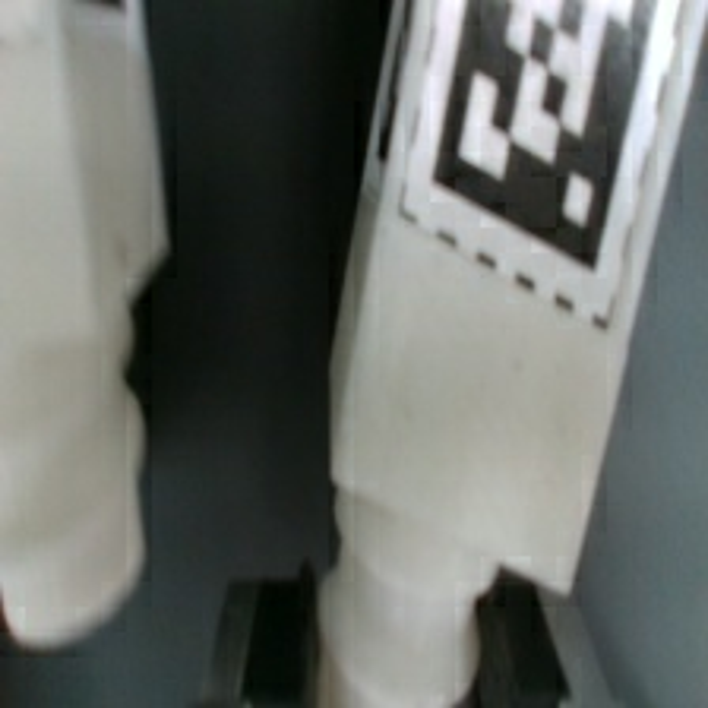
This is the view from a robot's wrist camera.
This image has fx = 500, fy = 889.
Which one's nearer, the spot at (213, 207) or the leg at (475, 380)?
The leg at (475, 380).
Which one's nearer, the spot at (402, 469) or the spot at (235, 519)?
The spot at (402, 469).
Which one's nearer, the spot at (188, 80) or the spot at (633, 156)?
The spot at (633, 156).
